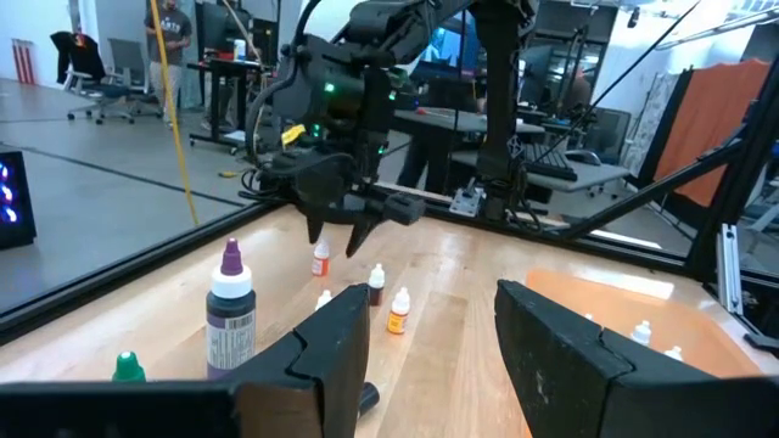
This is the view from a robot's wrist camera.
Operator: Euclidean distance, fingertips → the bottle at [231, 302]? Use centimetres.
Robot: 21.1
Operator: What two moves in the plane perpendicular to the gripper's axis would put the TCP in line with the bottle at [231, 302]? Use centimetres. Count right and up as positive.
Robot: (-12.4, -9.1)
